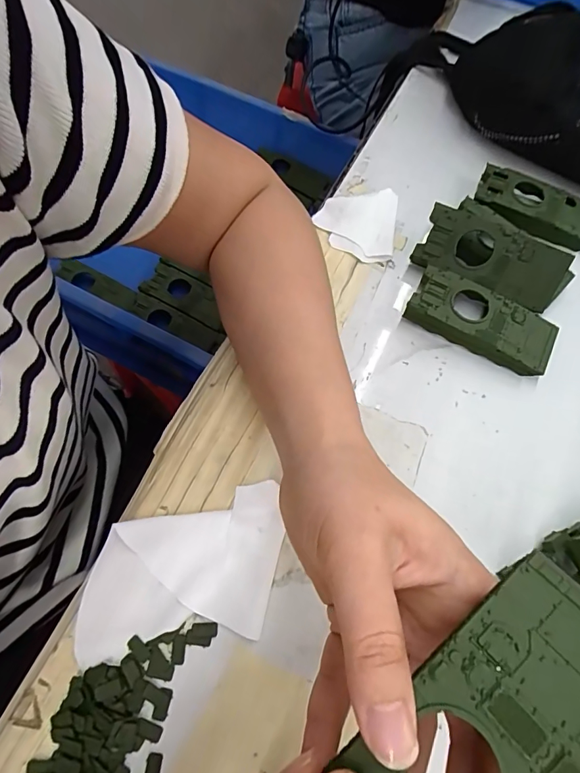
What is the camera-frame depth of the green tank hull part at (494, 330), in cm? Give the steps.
Edge pixels: (416, 291), (550, 356)
Actual span parallel to the image plane ≈ 11.0 cm
Span in pixels = sqrt((550 - 416)^2 + (356 - 291)^2) = 149 px
Focal length ≈ 430 px
Depth = focal length * actual span / span in pixels = 430 * 11.0 / 149 = 31.7 cm
